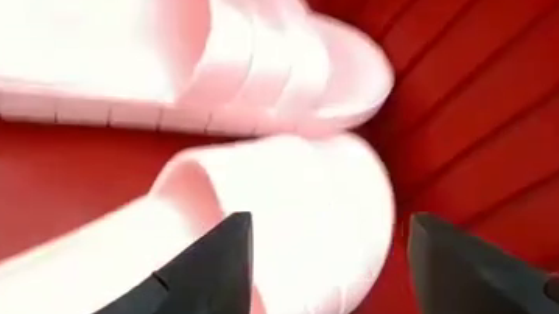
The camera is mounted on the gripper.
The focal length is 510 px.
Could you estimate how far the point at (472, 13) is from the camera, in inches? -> 9.9
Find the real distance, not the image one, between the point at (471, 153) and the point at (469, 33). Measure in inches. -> 2.4
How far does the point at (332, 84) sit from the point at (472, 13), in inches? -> 3.3
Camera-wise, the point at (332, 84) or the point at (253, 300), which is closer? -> point at (253, 300)
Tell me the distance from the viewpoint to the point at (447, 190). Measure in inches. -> 10.8
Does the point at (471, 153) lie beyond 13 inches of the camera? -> No
